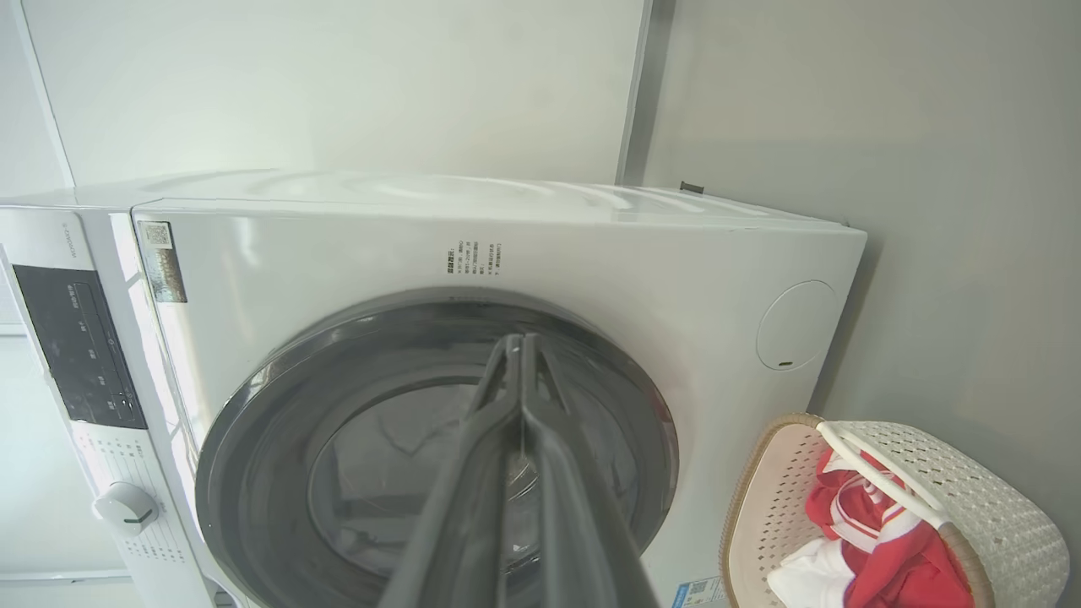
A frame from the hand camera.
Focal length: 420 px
In the picture, would the laundry basket at pixel (1000, 534) be moved right or left to get to the pale round knob?
Answer: Left.
Based on the photo, is the pale round knob too wide to grip with fingers that open to 2 centimetres?
Answer: Yes.
is the laundry basket at pixel (1000, 534) closer to the camera than the pale round knob or farther? one word please
Answer: Closer.
